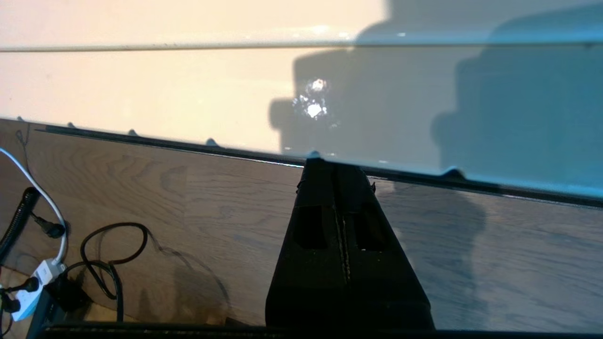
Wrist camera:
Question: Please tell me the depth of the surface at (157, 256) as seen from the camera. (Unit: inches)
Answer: 26

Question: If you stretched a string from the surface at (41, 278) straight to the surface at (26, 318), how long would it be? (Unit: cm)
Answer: 16

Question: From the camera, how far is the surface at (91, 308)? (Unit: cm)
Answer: 74

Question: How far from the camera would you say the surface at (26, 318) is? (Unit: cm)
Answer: 82

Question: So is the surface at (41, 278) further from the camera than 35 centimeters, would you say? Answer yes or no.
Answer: Yes.

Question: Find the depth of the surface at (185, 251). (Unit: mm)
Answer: 626

